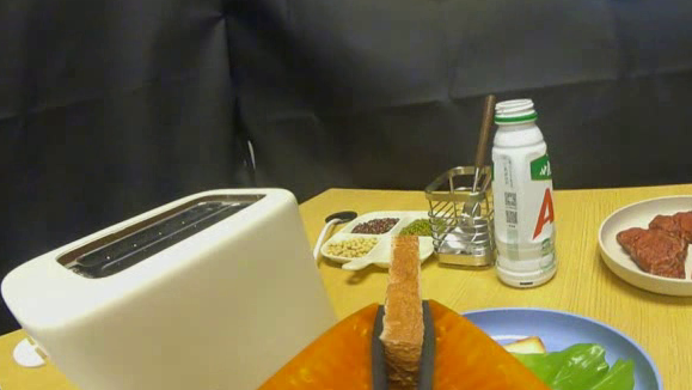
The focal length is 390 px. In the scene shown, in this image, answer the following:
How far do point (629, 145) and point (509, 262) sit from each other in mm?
378

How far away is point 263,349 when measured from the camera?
0.23 m

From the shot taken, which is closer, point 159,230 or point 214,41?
point 159,230

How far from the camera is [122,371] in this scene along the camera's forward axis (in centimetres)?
14.5

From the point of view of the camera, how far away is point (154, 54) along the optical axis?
0.82 m

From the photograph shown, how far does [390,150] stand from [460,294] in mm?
456

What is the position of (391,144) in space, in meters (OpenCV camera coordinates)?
(0.089, -0.115, 0.764)

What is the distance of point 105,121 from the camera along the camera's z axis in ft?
2.49

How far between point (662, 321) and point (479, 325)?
0.16 m

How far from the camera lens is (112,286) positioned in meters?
0.16

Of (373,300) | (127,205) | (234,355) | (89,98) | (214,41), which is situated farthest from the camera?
(214,41)

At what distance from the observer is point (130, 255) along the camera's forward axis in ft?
0.63

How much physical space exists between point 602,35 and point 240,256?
62.9cm

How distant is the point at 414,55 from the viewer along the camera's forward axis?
67.2cm

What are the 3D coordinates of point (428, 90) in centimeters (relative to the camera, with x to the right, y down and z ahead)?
(14.9, -21.8, 68.0)

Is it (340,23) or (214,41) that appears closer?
(340,23)

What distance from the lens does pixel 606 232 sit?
0.36 meters

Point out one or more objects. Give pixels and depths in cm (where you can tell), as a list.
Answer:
- leafy greens (588, 375): 18.5 cm
- toaster (188, 297): 18.7 cm
- wire caddy (460, 217)
- bottle (524, 195): 32.0 cm
- blue plate (642, 369): 17.0 cm
